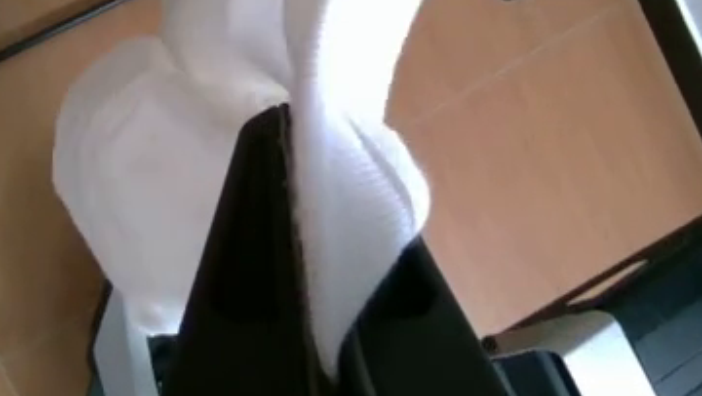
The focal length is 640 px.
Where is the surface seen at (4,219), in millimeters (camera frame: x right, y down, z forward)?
(-659, 44, 1133)

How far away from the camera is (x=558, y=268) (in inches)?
62.69

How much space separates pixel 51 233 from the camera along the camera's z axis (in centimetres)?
116.6

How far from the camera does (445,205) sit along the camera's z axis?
1.48 metres

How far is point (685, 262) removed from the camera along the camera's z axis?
46.2 cm

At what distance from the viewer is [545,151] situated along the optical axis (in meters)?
1.58

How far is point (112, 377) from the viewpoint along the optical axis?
0.99m

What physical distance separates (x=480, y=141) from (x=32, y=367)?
3.520 ft

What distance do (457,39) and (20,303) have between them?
3.582 ft

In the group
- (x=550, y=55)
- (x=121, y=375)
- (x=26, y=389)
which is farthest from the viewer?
(x=550, y=55)

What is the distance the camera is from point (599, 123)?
1.64m

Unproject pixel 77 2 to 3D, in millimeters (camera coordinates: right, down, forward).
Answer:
(-538, -385, 1165)

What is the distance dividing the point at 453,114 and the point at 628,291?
1.07m

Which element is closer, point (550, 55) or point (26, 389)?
point (26, 389)

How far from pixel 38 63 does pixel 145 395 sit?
65.6 centimetres

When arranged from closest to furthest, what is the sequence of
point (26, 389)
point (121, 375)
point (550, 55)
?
point (121, 375) < point (26, 389) < point (550, 55)

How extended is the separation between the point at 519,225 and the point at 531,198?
0.07 meters

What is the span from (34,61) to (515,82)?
3.516ft

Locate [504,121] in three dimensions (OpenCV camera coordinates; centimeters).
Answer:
(34.7, -17.9, 153.8)

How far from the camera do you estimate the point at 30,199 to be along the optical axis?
1.15 metres

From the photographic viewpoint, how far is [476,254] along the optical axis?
1.52 m

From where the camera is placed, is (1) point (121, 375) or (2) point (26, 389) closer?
(1) point (121, 375)
